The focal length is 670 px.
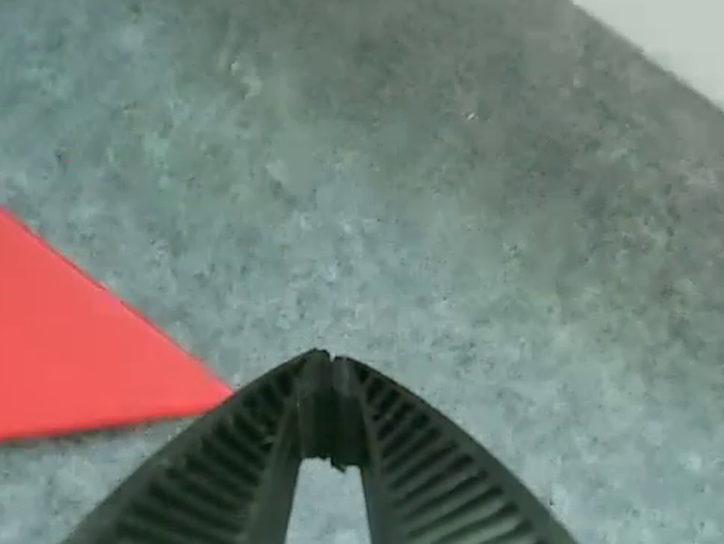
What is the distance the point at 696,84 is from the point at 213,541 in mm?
252

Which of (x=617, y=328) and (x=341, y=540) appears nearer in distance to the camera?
(x=341, y=540)

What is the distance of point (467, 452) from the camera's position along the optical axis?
9.8cm

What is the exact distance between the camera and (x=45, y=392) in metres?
0.156

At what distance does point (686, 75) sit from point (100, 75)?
21.2cm

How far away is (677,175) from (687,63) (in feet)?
0.160

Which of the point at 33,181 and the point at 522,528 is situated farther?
the point at 33,181

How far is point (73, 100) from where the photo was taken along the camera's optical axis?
7.26 inches

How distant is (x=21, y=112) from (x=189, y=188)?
47 mm

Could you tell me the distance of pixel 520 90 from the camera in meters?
0.231

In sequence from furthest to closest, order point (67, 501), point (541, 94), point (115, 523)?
point (541, 94) → point (67, 501) → point (115, 523)

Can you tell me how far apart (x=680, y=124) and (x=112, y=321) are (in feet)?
0.689

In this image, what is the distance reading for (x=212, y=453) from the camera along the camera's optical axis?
0.315ft

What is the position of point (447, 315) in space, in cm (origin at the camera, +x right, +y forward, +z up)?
(2.5, 19.7, -1.3)

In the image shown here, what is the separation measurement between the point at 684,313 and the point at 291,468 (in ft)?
0.544

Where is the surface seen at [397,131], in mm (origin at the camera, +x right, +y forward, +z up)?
(11, 212, 45)

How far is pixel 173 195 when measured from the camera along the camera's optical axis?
185 mm

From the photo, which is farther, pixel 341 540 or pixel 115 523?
pixel 341 540

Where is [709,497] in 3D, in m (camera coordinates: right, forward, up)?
(0.104, 0.202, -0.067)

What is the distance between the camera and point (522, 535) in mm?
83

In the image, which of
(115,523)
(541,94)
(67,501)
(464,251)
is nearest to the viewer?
(115,523)

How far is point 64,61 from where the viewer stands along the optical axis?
18.7 centimetres

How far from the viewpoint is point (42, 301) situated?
16.1 cm
